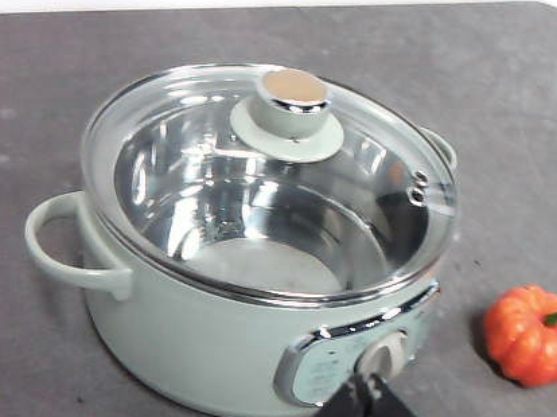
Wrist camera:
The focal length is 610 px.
Turning the photo 90 degrees so its right edge becomes the bottom, would the lid be below or above the gripper?
A) above
B) below
A)
Numbering the items starting from the image's right edge, which gets number 1, the lid or the orange pumpkin?
A) the lid
B) the orange pumpkin
B)
To grab the orange pumpkin, should the gripper head right or left in the camera's view?
A) right
B) left
A)
